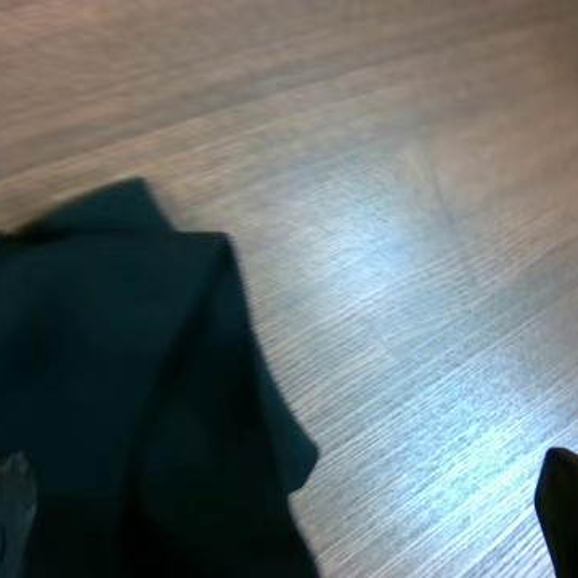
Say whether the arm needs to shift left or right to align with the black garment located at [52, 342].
left
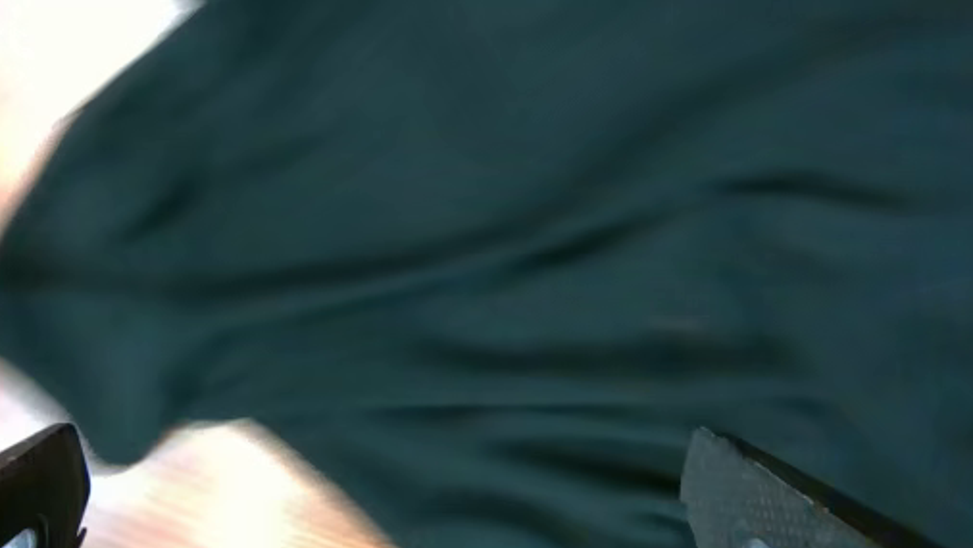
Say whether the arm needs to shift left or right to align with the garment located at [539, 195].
right
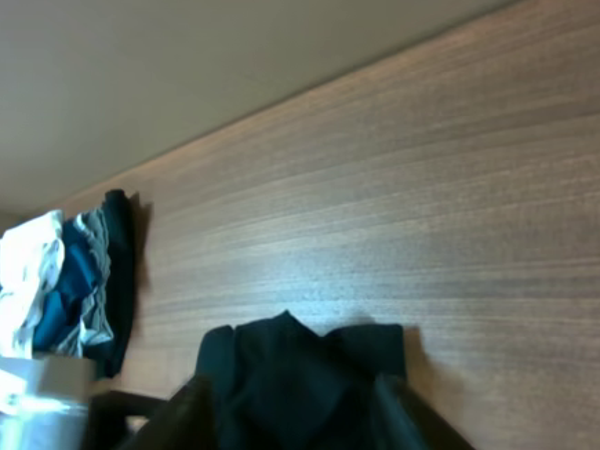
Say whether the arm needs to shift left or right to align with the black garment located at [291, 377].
left
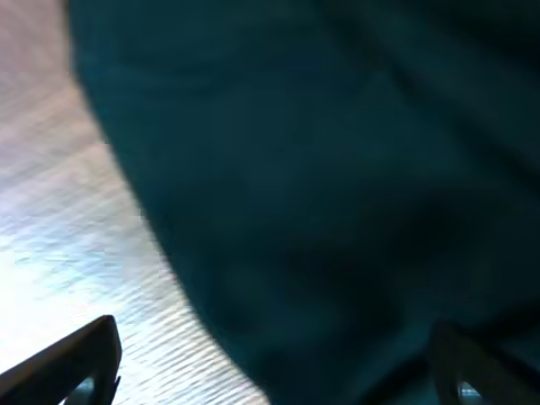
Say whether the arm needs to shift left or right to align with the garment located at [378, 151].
right
